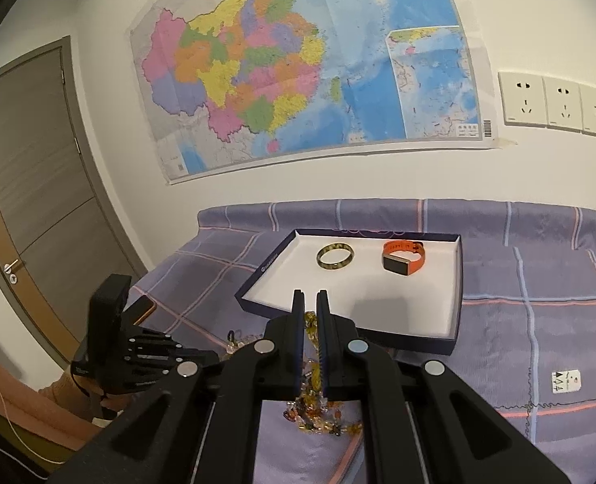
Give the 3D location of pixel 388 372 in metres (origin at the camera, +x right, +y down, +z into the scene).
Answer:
(0.027, 0.040, 0.064)

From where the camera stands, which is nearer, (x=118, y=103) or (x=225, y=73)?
(x=225, y=73)

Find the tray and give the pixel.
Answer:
(453, 323)

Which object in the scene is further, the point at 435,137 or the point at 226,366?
the point at 435,137

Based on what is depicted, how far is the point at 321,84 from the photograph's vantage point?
14.92 inches

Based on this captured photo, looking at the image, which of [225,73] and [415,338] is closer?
[415,338]

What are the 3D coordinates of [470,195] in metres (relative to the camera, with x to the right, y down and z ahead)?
(0.304, -0.080, 0.357)

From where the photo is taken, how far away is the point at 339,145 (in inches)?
17.21

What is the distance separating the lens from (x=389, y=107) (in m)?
0.349

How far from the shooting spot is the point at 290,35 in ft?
1.114

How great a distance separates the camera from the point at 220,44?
16.01 inches

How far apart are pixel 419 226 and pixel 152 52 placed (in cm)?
88.5

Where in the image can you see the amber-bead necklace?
[317,413]

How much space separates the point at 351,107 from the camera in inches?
14.96

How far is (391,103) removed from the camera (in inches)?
13.46

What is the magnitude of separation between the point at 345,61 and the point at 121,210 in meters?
1.492

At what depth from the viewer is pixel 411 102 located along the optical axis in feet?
1.064

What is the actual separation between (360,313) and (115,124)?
4.075 feet

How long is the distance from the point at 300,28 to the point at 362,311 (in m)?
0.480
